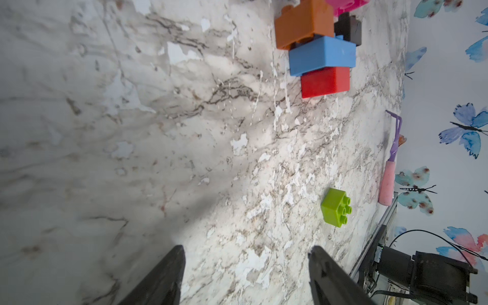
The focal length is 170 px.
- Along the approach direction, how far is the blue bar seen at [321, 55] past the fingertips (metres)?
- Still 0.083 metres.
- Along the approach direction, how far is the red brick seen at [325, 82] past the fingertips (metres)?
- Still 0.094 metres.
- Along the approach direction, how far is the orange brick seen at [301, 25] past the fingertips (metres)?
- Still 0.080 metres.
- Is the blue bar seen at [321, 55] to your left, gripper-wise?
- No.
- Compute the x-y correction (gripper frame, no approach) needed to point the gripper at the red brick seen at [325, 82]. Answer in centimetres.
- It's 6.7 centimetres right and 7.4 centimetres up.
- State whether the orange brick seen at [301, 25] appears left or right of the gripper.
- Right, I think.
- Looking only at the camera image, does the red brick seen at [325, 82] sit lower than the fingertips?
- No.
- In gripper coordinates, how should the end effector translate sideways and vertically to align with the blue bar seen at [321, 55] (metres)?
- Shift 0.056 metres right and 0.093 metres up.
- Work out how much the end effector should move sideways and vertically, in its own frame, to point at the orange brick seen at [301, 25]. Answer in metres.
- Shift 0.038 metres right and 0.110 metres up.
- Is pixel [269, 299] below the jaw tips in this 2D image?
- Yes.
